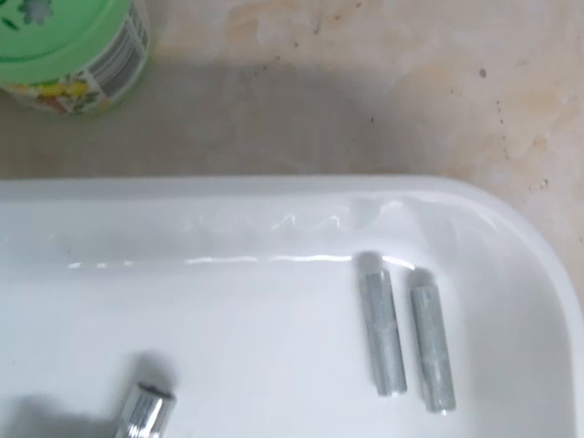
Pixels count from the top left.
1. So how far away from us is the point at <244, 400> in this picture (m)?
about 0.189 metres
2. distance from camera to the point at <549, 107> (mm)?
about 215 millimetres
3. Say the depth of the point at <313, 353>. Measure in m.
about 0.193 metres
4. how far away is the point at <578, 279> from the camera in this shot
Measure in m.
about 0.206 metres
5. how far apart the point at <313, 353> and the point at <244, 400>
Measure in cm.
about 3.2 centimetres
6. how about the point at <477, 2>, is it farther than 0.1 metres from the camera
yes
